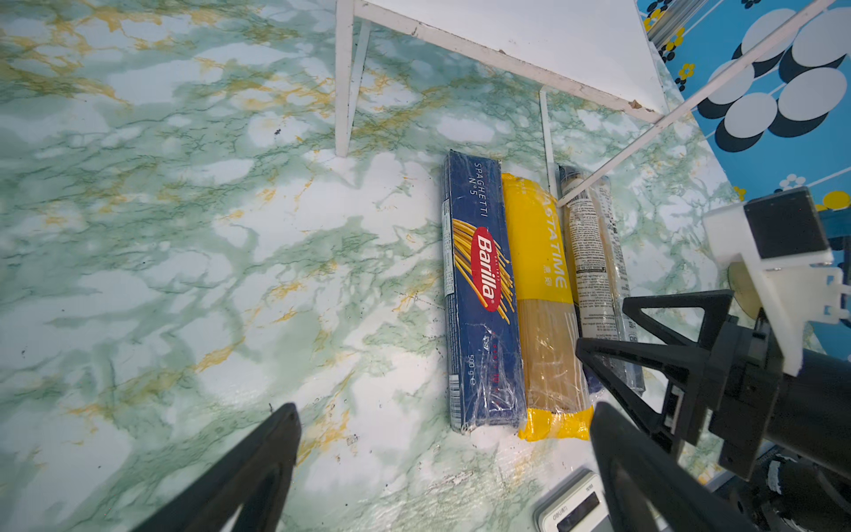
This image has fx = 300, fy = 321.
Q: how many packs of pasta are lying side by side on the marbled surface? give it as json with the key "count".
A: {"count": 3}
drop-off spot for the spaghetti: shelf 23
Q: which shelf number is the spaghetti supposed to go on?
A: the spaghetti should go on shelf 23.
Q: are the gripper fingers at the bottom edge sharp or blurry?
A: they look blurry and out of focus.
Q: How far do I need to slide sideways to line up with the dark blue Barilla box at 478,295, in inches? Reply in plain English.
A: About 1.4 inches to the right, I think.
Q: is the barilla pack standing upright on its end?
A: no, it's lying flat
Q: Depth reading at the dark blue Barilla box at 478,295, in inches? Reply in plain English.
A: It's roughly 11.1 inches from the lens.
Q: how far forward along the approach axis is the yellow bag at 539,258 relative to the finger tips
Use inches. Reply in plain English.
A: 9.1 inches forward.
